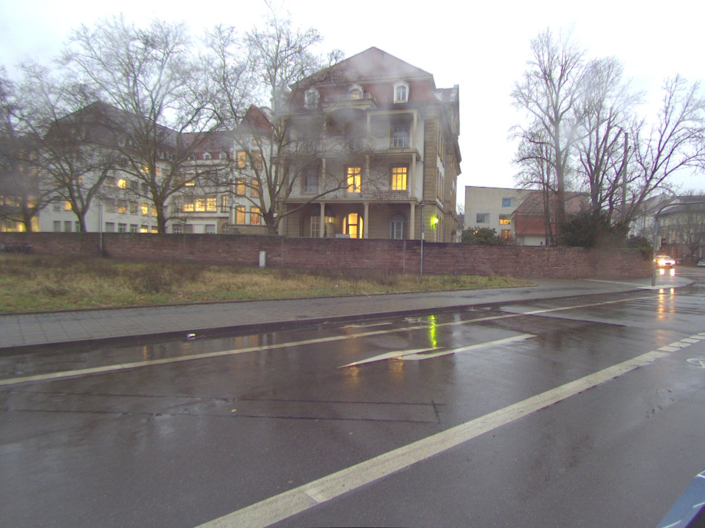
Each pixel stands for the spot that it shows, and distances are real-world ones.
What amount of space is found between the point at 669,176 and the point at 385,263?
2288cm

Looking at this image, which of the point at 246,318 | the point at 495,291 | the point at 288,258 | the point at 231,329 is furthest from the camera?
the point at 288,258

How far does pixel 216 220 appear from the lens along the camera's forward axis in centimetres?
7508

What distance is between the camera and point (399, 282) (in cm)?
1855

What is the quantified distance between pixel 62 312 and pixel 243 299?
13.7 ft

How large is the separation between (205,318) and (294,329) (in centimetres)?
195

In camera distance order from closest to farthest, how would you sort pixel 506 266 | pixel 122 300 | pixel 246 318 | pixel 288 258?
pixel 246 318, pixel 122 300, pixel 506 266, pixel 288 258

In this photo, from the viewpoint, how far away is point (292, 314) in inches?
409

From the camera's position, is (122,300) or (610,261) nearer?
(122,300)

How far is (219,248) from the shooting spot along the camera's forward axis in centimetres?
3478

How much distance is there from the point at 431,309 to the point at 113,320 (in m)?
8.04

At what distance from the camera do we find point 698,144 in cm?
2991

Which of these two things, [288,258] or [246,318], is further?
[288,258]

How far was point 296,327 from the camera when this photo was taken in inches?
369

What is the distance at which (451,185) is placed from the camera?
5624 cm

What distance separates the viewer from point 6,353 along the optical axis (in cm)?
665

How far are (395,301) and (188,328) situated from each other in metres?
6.92

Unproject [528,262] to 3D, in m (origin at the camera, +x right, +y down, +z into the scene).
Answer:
(12.48, -0.12, 30.79)

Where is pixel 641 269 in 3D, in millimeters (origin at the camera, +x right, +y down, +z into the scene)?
(24129, 452, 36105)

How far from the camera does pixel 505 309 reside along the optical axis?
13.6 meters

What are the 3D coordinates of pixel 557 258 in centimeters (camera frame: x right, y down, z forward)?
(1483, -35, 3139)

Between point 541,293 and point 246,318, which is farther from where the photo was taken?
point 541,293

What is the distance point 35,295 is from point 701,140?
125 feet
